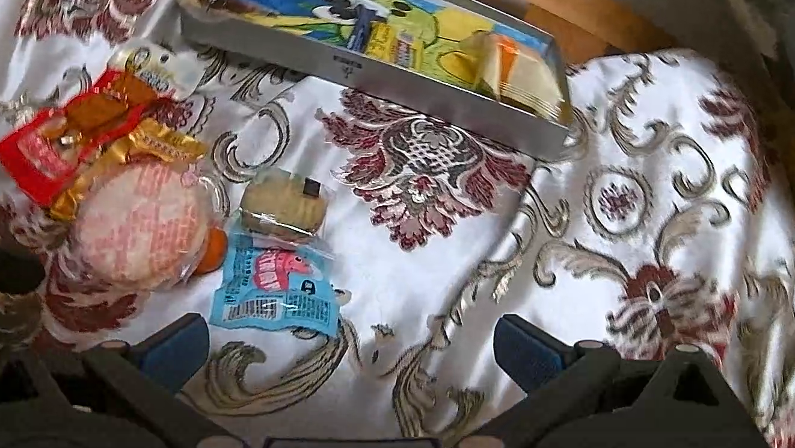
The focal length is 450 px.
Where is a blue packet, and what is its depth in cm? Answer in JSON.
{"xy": [275, 286], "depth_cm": 23.2}
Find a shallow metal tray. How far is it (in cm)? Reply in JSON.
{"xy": [444, 93], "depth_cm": 32.8}
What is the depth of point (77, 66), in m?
0.305
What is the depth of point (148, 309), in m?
0.203
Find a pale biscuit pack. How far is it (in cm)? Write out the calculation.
Pixel: (284, 208)
Endpoints: (243, 193), (323, 220)
Span in the image = sqrt((323 - 243)**2 + (220 - 193)**2) = 84 px
Physical span ~ 5.1 cm
Distance = focal length * physical span / span in the image = 450 * 5.1 / 84 = 27.3 cm
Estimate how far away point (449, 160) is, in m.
0.321
